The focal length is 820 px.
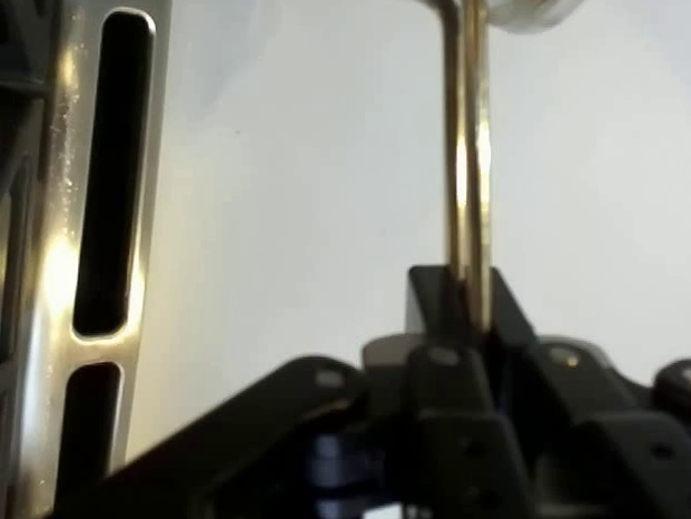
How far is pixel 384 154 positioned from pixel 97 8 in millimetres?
146

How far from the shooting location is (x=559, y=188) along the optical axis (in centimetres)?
39.4

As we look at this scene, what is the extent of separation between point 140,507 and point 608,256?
0.34 meters

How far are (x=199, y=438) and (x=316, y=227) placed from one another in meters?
0.29

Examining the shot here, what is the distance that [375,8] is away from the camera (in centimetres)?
37.2

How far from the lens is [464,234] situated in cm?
14.1

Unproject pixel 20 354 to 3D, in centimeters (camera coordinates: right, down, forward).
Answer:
(-12.7, 3.7, 31.4)

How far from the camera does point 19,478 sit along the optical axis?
332 millimetres

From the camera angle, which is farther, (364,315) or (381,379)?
(364,315)

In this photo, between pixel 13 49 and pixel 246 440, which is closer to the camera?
pixel 246 440

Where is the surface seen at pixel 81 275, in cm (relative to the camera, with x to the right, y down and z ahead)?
(-11.2, 0.7, 34.2)

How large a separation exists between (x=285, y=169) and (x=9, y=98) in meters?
0.14

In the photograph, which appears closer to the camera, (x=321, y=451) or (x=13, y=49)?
(x=321, y=451)

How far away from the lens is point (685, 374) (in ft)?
0.40

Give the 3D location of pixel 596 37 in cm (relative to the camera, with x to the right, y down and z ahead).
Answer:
(11.7, -10.4, 38.2)

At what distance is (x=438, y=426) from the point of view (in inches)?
3.99

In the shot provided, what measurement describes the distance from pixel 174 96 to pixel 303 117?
2.37 inches

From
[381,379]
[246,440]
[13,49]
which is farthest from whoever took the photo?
[13,49]

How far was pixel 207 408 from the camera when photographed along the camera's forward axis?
15.66 inches

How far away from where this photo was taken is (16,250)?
0.986 feet

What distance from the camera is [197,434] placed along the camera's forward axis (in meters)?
0.10

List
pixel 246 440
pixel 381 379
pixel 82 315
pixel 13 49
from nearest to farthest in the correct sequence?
pixel 246 440, pixel 381 379, pixel 13 49, pixel 82 315

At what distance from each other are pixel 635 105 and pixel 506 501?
1.108 ft
